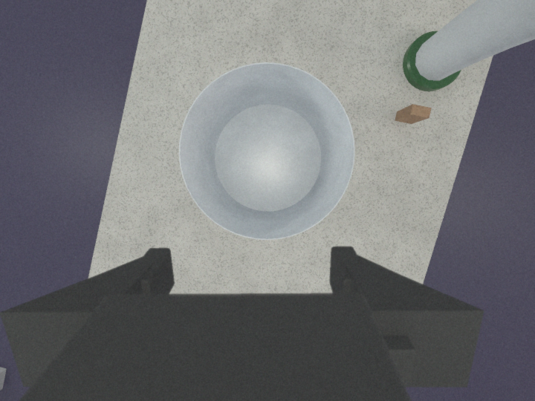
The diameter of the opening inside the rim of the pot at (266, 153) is 20.7 centimetres.
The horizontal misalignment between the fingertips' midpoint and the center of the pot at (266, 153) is 6.0 centimetres.
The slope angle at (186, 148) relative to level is 85°.
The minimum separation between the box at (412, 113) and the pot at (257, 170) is 12.6 centimetres.
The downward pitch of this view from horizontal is 85°.
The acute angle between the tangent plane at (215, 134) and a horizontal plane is 85°.
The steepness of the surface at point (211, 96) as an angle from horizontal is 85°.
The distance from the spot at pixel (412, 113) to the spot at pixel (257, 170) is 25.4 centimetres.
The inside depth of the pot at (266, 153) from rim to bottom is 15.9 centimetres.
